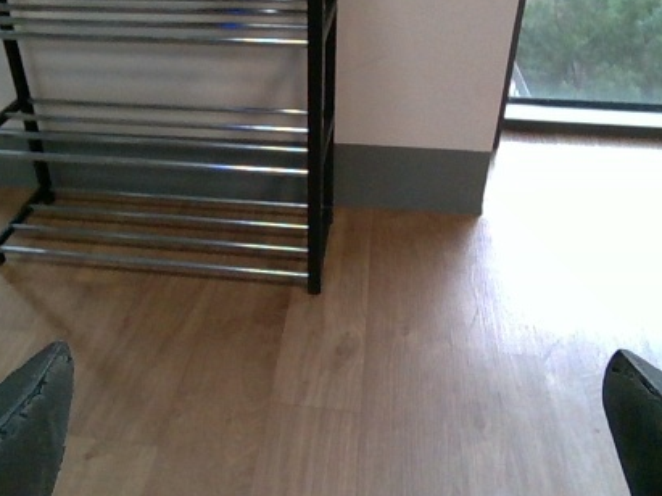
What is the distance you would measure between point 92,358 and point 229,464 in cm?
23.8

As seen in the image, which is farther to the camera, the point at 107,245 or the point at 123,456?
the point at 107,245

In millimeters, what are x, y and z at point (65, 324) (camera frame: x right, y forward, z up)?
(-354, 835, -102)

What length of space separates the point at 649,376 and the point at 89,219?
1.034 meters

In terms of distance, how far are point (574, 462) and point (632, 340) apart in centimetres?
23.3

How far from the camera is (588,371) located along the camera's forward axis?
81.0 centimetres

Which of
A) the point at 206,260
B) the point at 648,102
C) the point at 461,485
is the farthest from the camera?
the point at 648,102

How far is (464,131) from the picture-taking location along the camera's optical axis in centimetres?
97.5

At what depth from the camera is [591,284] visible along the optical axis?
95.4 centimetres

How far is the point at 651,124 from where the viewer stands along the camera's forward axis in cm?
128.4

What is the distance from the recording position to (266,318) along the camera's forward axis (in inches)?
33.86

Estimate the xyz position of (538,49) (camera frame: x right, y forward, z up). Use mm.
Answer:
(399, 1249, 385)

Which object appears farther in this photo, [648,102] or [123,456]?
[648,102]

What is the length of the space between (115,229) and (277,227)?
10.41 inches

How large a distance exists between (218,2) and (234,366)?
48.7cm

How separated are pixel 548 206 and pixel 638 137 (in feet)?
1.191

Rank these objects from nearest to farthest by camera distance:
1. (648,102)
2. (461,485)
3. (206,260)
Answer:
(461,485), (206,260), (648,102)

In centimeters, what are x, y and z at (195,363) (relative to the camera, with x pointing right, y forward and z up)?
(-16.8, 79.1, -14.2)

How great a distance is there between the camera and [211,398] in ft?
2.453

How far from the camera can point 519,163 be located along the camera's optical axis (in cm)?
122.9

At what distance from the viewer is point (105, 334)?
2.702 feet

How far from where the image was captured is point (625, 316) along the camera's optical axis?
897mm

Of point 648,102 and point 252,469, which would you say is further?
point 648,102
